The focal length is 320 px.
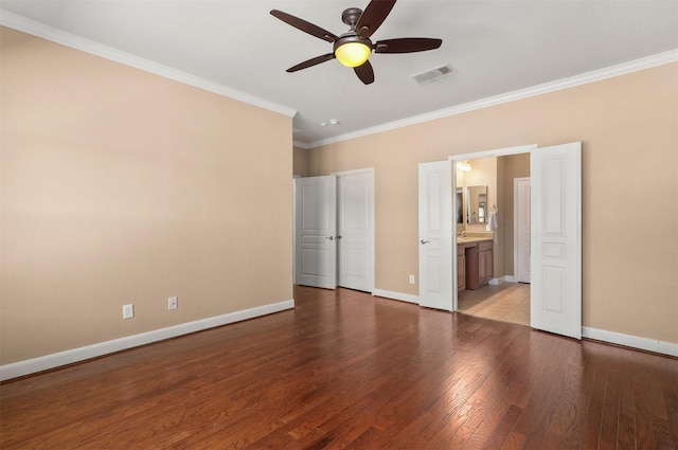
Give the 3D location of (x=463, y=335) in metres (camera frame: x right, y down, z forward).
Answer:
(1.39, 1.23, 3.59)

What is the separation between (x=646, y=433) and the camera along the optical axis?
1941 millimetres

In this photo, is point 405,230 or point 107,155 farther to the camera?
point 405,230

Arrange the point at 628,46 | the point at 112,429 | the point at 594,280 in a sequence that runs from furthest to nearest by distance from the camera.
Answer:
the point at 594,280 → the point at 628,46 → the point at 112,429

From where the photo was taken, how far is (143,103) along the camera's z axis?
331 cm

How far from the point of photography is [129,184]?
3209 mm

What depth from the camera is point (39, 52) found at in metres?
2.73

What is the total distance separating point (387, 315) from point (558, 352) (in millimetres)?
1944

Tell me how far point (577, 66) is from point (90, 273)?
5.24 m

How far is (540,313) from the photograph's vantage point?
372 cm

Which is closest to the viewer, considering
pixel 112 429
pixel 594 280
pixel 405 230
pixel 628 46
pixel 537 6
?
pixel 112 429

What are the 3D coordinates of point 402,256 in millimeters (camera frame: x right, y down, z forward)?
(1019, 514, 5180)

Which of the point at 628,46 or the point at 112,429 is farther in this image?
the point at 628,46

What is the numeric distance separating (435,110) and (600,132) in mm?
1986

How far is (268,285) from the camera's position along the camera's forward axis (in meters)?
4.44

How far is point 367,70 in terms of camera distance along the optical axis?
2656mm

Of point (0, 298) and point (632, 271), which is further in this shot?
point (632, 271)

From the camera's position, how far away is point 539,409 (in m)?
2.16

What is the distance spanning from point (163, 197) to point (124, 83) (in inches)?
46.1

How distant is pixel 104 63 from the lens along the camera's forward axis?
306cm

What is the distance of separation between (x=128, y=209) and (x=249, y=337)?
1.82 metres

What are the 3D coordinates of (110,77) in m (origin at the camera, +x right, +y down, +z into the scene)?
(-2.21, -1.42, 3.10)

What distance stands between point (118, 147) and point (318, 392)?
116 inches
